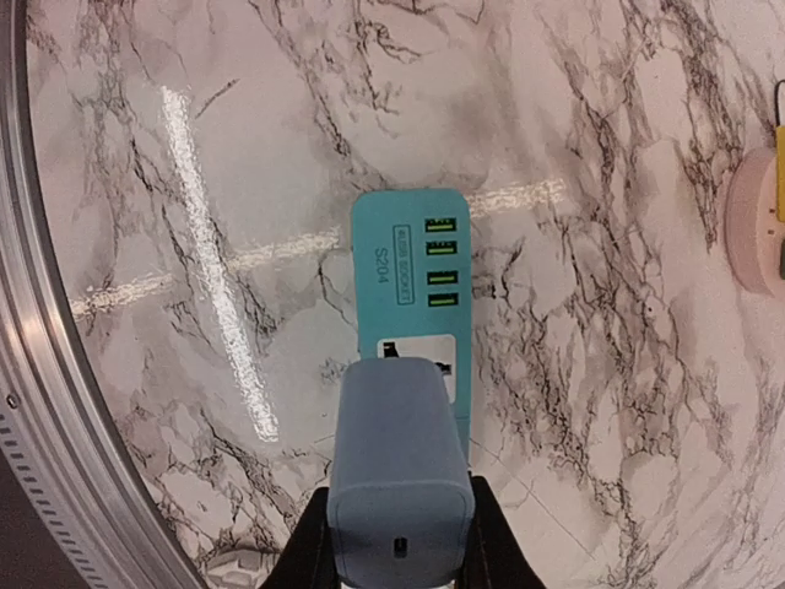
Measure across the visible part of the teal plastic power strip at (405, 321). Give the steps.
Actual span ≈ 4.7 cm
Opposite edges: (358, 321), (470, 321)
Span in the image = 470 - 358 = 112 px
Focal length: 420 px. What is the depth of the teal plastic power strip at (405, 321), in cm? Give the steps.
Depth = focal length × actual span / span in the image = 420 × 4.7 / 112 = 17.6 cm
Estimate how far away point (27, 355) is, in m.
0.20
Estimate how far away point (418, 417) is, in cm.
8.4
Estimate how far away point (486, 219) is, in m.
0.20
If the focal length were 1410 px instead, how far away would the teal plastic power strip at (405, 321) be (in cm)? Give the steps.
Depth = focal length × actual span / span in the image = 1410 × 4.7 / 112 = 59.2 cm
